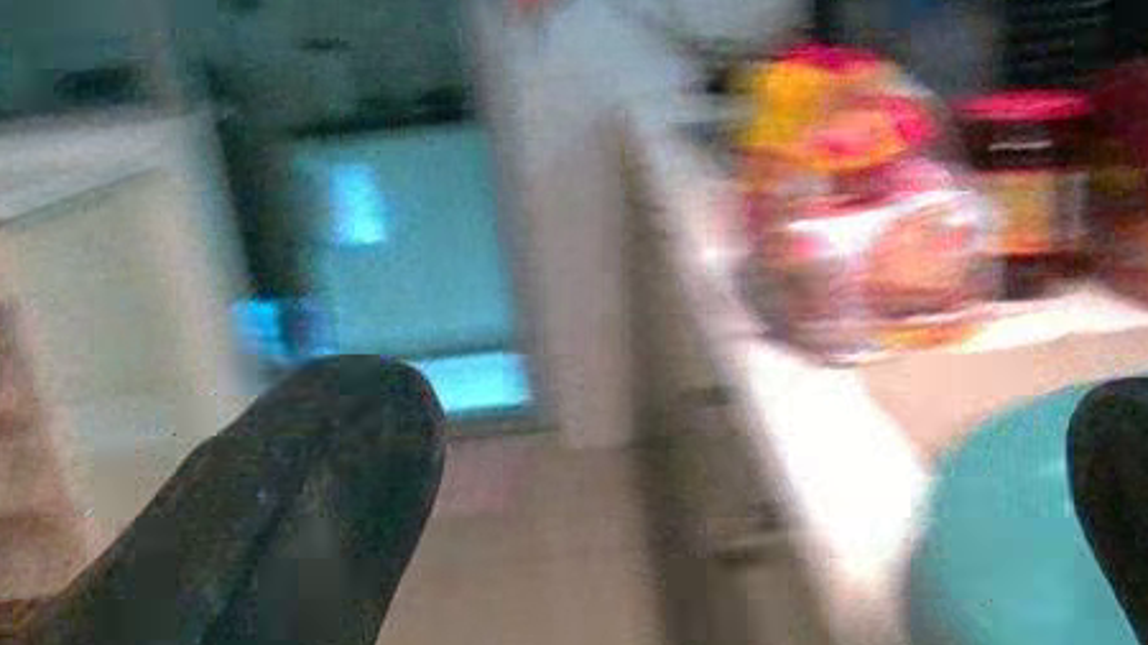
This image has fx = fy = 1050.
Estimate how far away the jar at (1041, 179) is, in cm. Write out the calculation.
Physical size ≈ 9.9 cm
Endpoints: (1019, 89), (1065, 275)
Size in pixels = √((1065 − 1019)² + (275 − 89)²) = 192 px
Distance from the camera = focal length × physical size / size in pixels = 1050 × 9.9 / 192 = 54.1 cm
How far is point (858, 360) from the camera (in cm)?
47.4
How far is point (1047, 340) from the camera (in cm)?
47.9
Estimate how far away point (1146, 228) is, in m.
0.502
